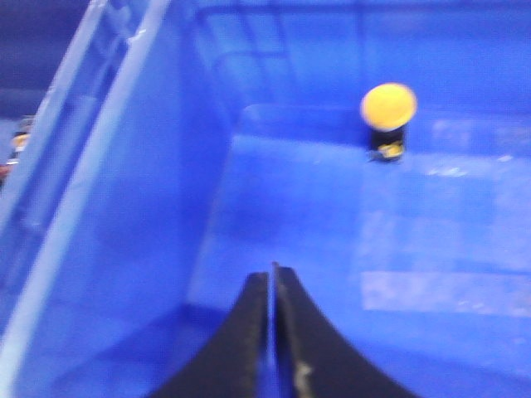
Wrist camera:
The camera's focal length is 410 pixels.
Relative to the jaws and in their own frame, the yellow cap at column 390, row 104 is 9.3 cm right, 2.2 cm up and 22.0 cm forward.
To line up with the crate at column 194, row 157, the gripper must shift left.
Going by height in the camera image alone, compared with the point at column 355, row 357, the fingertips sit higher.
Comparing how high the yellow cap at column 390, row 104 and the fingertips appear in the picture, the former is higher.
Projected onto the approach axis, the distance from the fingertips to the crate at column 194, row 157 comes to 24.5 cm.
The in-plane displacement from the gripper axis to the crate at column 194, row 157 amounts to 6.5 cm left and 2.8 cm down.
